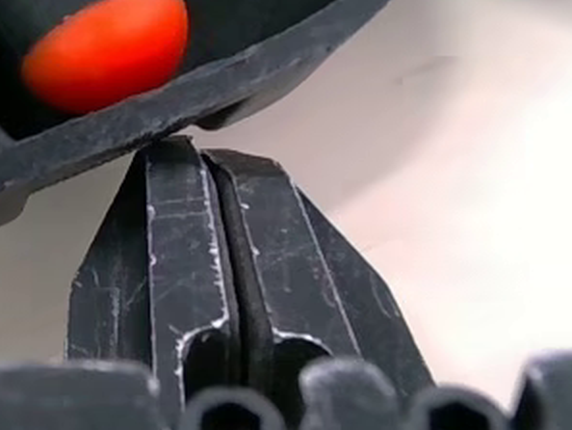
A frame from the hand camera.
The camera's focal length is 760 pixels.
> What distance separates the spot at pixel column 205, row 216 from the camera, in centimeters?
Roughly 8 cm.
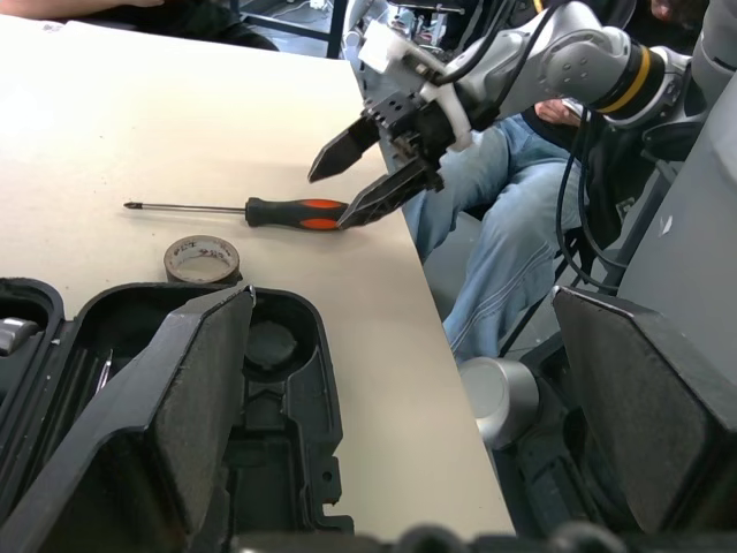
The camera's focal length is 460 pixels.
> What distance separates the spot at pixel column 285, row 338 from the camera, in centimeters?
Roughly 28 cm.
